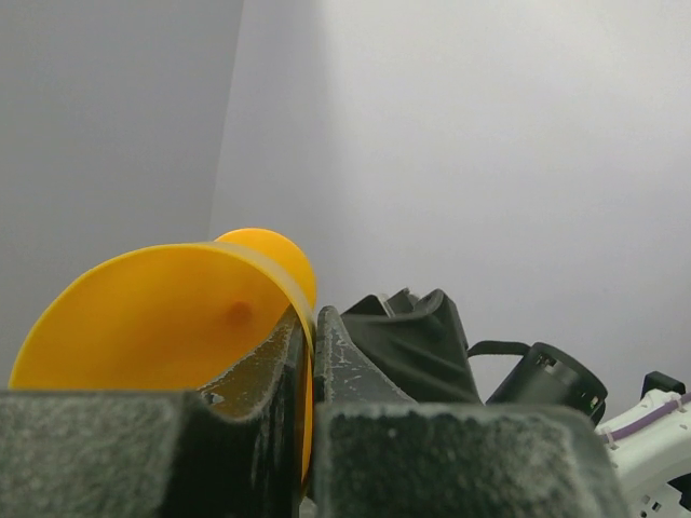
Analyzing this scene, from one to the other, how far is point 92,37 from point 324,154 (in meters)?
0.393

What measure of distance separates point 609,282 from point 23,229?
2.700ft

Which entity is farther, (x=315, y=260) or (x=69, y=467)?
(x=315, y=260)

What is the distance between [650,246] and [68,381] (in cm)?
71.6

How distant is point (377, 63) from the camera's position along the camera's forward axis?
0.786 meters

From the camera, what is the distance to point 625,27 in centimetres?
64.1

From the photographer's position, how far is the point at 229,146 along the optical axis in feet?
3.017

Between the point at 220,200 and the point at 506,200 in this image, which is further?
the point at 220,200

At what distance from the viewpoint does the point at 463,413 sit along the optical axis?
34 mm

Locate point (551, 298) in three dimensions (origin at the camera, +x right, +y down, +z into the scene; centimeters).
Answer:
(30.6, 5.9, 70.0)

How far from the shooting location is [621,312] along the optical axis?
2.179 feet

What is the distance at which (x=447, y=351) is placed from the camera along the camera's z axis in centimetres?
26.2

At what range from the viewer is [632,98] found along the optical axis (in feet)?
2.105

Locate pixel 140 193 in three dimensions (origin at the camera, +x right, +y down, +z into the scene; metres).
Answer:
(-0.349, -0.111, 0.784)

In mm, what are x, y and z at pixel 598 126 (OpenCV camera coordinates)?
(356, -186, 660)

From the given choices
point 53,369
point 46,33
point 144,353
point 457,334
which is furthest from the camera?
point 46,33

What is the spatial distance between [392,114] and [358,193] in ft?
0.467

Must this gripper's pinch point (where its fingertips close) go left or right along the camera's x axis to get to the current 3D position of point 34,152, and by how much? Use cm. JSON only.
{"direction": "left", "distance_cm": 40.9}

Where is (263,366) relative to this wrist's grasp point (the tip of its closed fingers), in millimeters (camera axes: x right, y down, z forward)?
(-7, 3, -55)

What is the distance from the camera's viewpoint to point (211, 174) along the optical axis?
92.5 centimetres

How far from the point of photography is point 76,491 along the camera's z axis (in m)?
0.030

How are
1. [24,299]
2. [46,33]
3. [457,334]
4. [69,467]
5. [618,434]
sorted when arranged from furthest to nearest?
[24,299] > [46,33] > [618,434] > [457,334] > [69,467]

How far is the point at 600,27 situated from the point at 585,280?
0.354m

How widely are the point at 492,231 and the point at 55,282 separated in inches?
26.41

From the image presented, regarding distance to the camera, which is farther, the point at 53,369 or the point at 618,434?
the point at 618,434

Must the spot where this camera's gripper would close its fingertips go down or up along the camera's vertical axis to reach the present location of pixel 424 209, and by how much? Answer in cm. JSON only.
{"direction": "up", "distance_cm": 9.9}

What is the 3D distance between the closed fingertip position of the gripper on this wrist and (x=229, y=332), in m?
0.045
